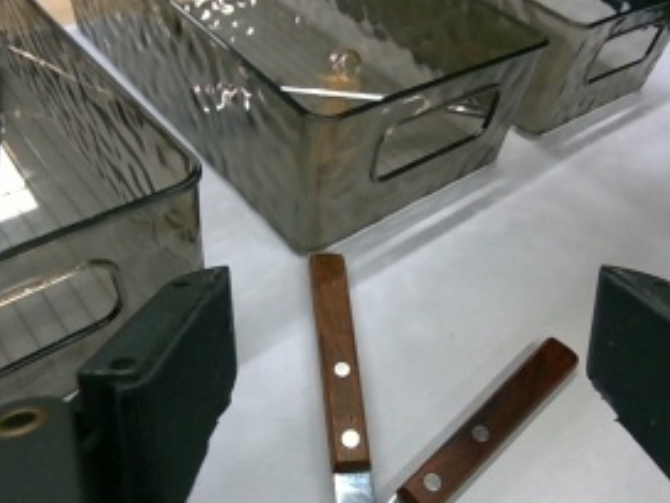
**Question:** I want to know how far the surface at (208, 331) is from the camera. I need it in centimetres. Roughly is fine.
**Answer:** I'd estimate 8 centimetres.

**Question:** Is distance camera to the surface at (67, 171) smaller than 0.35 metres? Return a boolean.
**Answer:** True

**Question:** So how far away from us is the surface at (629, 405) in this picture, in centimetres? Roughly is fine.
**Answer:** It's about 8 centimetres away.

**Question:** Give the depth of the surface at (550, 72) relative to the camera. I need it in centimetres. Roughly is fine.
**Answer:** Somewhere near 31 centimetres.

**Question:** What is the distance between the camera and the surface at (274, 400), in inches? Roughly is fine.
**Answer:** It's 8 inches away.

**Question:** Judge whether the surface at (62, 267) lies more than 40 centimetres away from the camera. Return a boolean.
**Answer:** False

